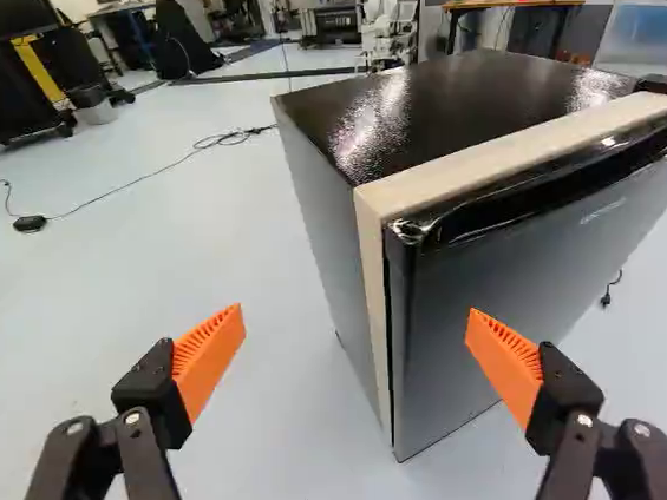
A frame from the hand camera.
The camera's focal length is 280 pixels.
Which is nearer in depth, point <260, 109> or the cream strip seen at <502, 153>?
cream strip seen at <502, 153>
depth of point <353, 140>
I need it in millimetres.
316
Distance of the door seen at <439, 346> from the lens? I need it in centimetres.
31.9
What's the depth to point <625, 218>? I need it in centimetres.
30.7
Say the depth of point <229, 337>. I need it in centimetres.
16.5
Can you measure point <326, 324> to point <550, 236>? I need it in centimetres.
87.2
